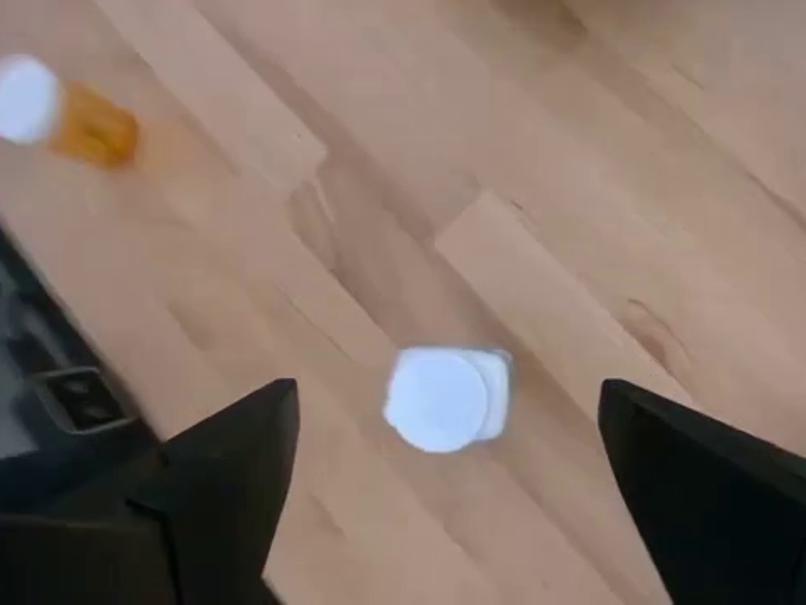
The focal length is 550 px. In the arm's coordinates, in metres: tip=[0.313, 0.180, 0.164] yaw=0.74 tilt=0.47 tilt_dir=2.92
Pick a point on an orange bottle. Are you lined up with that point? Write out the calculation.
Orange bottle: pixel (52, 111)
Going straight down, the gripper lands at: (521, 350)
Gap right in the image ≈ -0.234 m
Gap up in the image ≈ 0.124 m
Image right, in the arm's axes = (cos(yaw), sin(yaw)) = (cos(0.74), sin(0.74)) = (0.738, 0.674)
Image up, in the arm's axes = (-sin(yaw), cos(yaw)) = (-0.674, 0.738)
Move = gap right * image right + gap up * image up = -0.234 * (0.738, 0.674) + 0.124 * (-0.674, 0.738) = (-0.256, -0.066) m
New position = tip + move = (0.313, 0.180) + (-0.256, -0.066) = (0.057, 0.114) m
Distance to move = sqrt((-0.256)^2 + (-0.066)^2) = 0.264 m
Lined up (within 0.02 m)? 0.264 >= 0.02, so no
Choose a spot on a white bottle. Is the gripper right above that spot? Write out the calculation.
White bottle: pixel (445, 399)
Going straight down, the gripper lands at: (521, 350)
Gap right in the image ≈ -0.022 m
Gap up in the image ≈ -0.014 m
Image right, in the arm's axes = (cos(yaw), sin(yaw)) = (cos(0.74), sin(0.74)) = (0.738, 0.674)
Image up, in the arm's axes = (-sin(yaw), cos(yaw)) = (-0.674, 0.738)
Move = gap right * image right + gap up * image up = -0.022 * (0.738, 0.674) + (-0.014) * (-0.674, 0.738) = (-0.007, -0.025) m
New position = tip + move = (0.313, 0.180) + (-0.007, -0.025) = (0.306, 0.155) m
Distance to move = sqrt((-0.007)^2 + (-0.025)^2) = 0.026 m
Lined up (within 0.02 m)? 0.026 >= 0.02, so no
